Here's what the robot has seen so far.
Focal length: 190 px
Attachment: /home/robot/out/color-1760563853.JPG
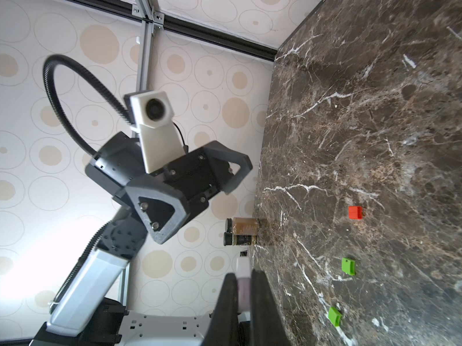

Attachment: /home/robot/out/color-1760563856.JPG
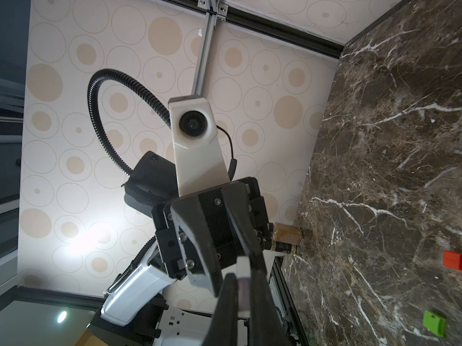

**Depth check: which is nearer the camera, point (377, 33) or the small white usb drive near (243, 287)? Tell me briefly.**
The small white usb drive near (243, 287), it seems.

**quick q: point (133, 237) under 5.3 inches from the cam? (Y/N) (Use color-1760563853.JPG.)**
N

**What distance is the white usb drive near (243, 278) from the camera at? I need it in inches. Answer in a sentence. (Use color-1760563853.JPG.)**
The camera is 3.5 inches from the white usb drive near (243, 278).

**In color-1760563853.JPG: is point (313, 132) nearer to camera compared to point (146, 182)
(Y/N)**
N

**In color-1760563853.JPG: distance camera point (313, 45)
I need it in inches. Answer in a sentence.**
The depth is 16.5 inches.

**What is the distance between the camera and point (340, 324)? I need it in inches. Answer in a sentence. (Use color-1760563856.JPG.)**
I'd estimate 14.0 inches.

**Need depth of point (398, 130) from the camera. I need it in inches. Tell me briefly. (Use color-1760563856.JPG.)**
Somewhere near 12.1 inches.

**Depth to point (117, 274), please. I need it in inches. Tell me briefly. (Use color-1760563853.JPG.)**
About 12.5 inches.

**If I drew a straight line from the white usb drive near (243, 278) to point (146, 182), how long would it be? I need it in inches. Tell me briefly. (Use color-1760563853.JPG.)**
5.3 inches

